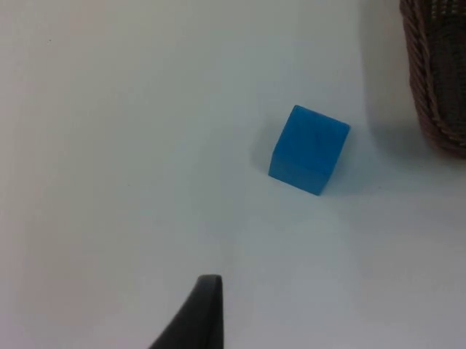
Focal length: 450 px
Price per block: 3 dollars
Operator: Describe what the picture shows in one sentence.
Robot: A blue cube sits on a pale surface near a dark brown woven object at the right edge, with a black shape, likely part of the gripper, at the bottom.
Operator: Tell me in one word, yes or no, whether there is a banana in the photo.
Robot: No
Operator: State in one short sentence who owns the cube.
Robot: The photo doesn't show who owns the cube.
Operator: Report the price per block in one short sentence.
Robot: The price per block is 3 dollars.
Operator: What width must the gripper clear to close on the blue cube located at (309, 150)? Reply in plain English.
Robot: About 0.049 m, judging by the image.
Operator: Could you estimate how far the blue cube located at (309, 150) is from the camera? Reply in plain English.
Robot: It's 0.354 m away.
